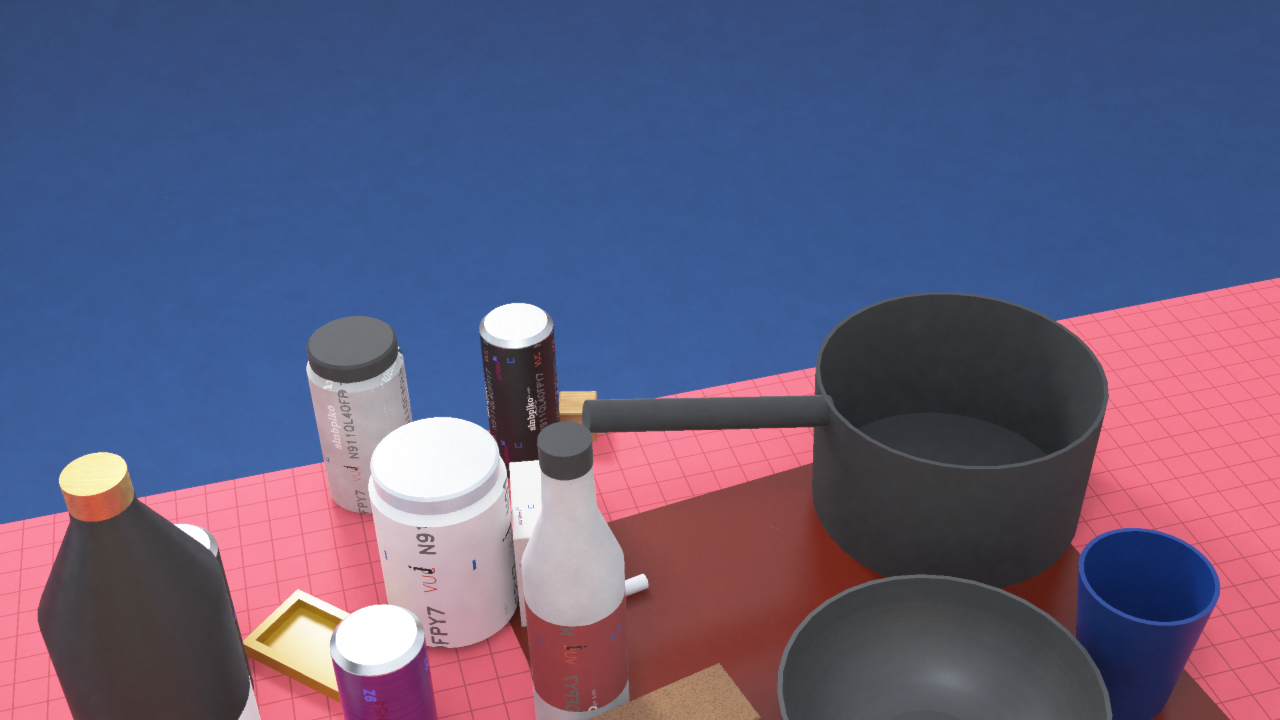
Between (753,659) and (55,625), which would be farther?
(753,659)

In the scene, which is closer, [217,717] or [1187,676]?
[217,717]

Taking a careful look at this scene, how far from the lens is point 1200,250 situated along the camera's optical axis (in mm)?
2836

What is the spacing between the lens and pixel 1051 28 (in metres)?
3.597

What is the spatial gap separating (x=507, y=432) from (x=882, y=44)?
2.632 m

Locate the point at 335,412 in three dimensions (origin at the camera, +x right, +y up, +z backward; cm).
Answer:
(-21.3, -3.7, -106.9)

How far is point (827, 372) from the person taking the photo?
111.5 centimetres

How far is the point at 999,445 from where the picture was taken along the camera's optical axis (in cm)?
117.0

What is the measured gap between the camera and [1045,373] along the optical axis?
3.717 ft

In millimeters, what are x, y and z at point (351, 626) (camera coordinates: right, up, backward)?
(-163, -150, -862)

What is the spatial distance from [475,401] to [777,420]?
1537 millimetres

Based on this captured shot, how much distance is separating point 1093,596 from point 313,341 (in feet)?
1.790

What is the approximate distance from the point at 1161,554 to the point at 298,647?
0.563m

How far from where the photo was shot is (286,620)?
1.045 meters

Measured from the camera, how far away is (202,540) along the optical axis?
3.018ft

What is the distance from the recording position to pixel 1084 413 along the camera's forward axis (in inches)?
43.13

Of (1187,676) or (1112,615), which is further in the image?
(1187,676)

